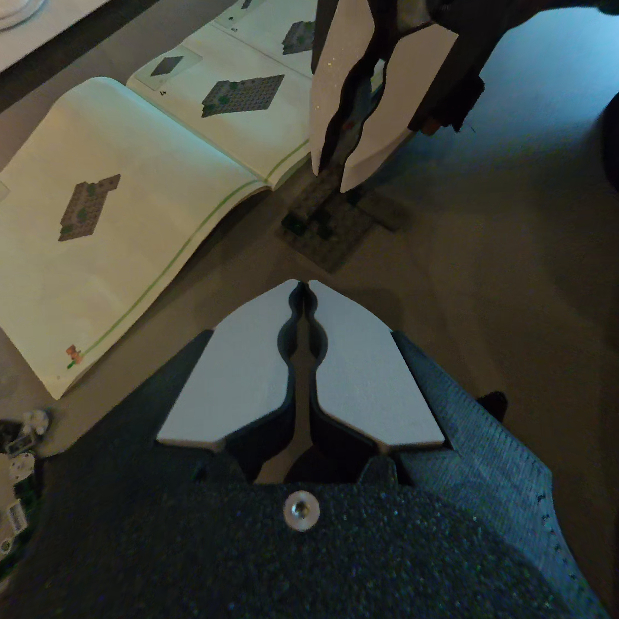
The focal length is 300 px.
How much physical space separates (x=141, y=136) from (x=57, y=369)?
170mm

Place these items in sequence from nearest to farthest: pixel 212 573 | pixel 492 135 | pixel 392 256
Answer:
pixel 212 573 → pixel 392 256 → pixel 492 135

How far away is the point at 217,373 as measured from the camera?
79 mm

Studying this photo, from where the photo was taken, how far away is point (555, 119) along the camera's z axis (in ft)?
0.72

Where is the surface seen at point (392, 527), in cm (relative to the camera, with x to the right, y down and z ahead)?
(1.3, 3.4, 4.8)

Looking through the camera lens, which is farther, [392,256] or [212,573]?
[392,256]

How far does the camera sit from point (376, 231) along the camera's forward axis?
201mm

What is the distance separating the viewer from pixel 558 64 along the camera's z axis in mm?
234

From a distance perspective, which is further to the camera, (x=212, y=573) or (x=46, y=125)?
(x=46, y=125)

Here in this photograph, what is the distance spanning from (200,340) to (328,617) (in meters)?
0.07

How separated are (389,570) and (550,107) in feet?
1.01

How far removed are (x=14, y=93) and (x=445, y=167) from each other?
0.38 m

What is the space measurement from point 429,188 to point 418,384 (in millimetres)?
176

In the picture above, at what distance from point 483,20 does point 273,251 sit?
15.1 centimetres

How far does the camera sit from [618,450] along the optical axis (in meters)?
0.15

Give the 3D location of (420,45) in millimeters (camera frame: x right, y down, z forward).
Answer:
(54, -128, 144)

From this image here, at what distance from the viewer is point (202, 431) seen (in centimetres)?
6.5

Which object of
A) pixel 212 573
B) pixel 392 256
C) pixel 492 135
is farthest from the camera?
pixel 492 135

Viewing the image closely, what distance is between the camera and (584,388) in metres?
0.16

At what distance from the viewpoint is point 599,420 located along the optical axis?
0.16m

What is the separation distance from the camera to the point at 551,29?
0.809 ft

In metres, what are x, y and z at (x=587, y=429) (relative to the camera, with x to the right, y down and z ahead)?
(0.144, 0.062, 0.158)
